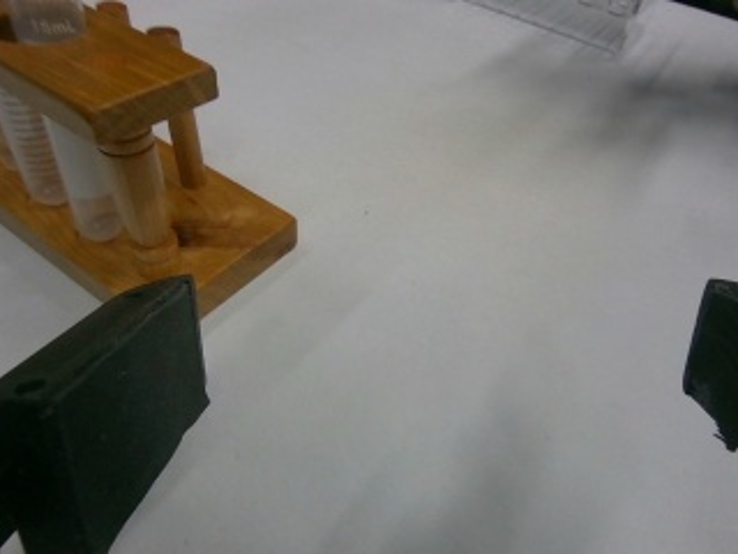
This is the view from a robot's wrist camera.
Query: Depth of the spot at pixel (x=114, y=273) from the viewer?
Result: about 16.8 centimeters
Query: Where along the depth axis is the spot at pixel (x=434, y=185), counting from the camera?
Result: about 24.2 centimeters
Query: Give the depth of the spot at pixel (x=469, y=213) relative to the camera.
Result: about 23.0 centimeters
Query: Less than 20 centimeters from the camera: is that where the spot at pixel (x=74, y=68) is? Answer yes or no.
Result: yes
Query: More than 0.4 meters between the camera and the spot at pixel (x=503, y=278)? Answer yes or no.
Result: no
